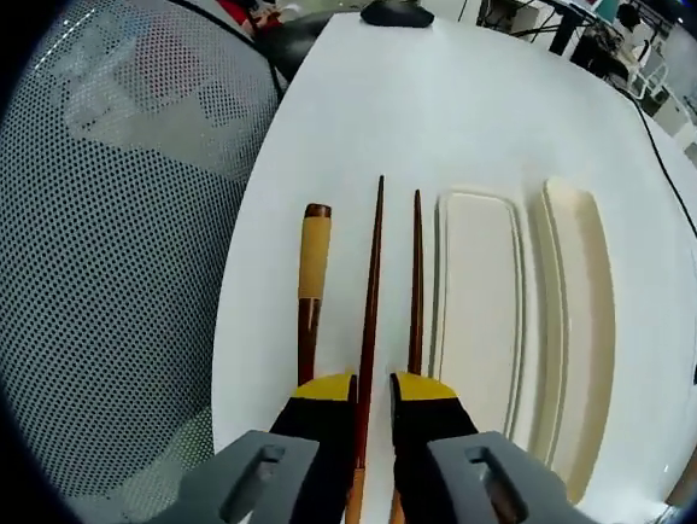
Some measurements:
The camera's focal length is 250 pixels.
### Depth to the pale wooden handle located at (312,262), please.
It's about 13.9 centimetres away.

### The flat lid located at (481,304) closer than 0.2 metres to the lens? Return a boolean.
true

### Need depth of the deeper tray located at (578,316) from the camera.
I'd estimate 11.2 centimetres.

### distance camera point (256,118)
Close to 18.2 centimetres.

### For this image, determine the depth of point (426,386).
Looks like 9.1 centimetres.

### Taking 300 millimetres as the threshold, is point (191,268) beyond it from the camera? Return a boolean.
false

